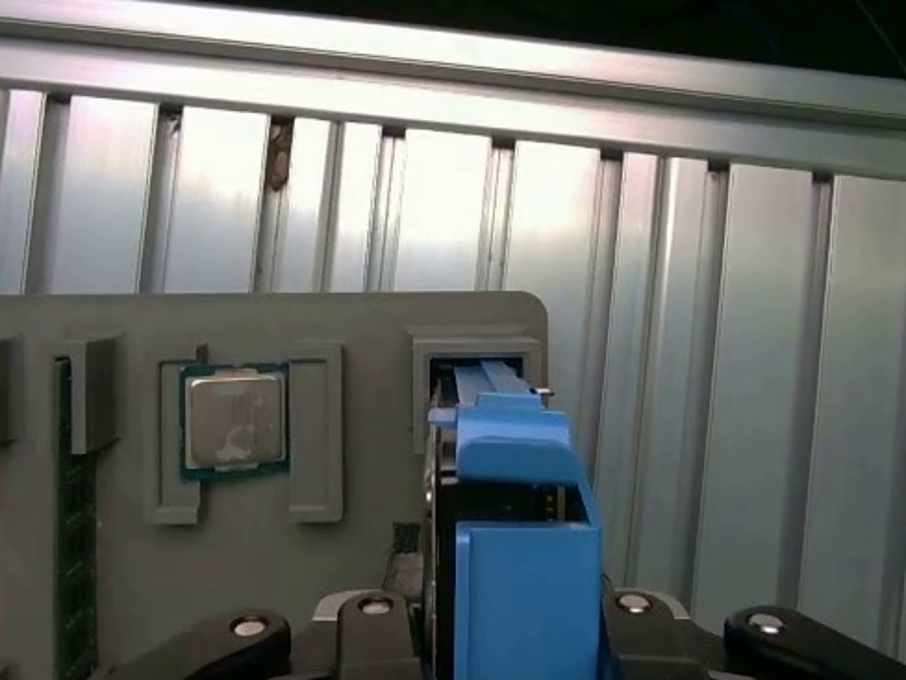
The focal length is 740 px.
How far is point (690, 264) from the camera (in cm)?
26.9
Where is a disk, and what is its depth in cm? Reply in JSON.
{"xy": [517, 541], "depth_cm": 10.5}
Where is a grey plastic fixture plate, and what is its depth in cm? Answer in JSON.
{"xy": [343, 327], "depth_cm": 25.2}
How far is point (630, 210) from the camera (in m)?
0.27
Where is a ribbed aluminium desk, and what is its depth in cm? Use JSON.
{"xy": [749, 375], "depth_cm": 26.8}
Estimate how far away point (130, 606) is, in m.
0.25
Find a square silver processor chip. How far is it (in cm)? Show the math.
Pixel: (239, 417)
Endpoints: (234, 367), (234, 469)
Apparent span = 469 - 367 = 102 px
Actual span: about 3.4 cm
Distance = focal length * actual span / apparent span = 740 * 3.4 / 102 = 24.7 cm
